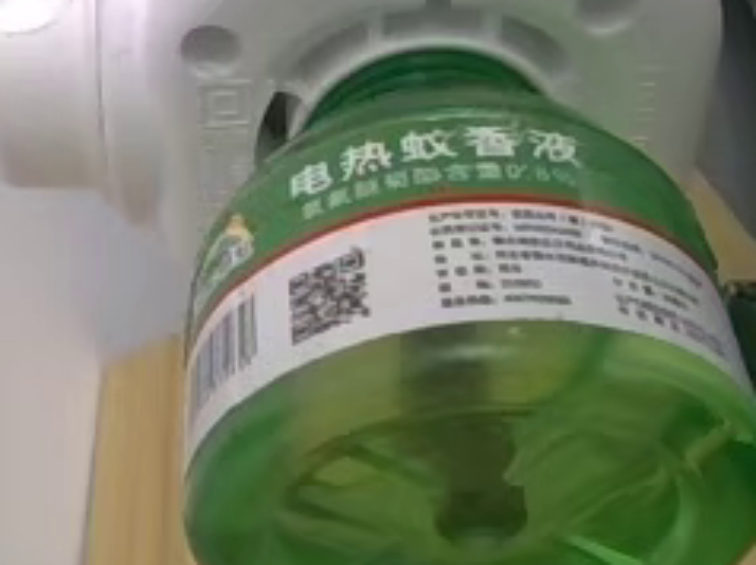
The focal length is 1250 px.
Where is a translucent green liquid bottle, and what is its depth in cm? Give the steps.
Position in the image: (474, 439)
Opposite edges: (189, 353), (735, 353)
Size in pixels = 735 − 189 = 546 px
Physical size ≈ 3.8 cm
Depth = focal length × physical size / size in pixels = 1250 × 3.8 / 546 = 8.7 cm
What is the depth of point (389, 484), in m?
0.087
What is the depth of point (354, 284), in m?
0.083
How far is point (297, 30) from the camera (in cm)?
11.3
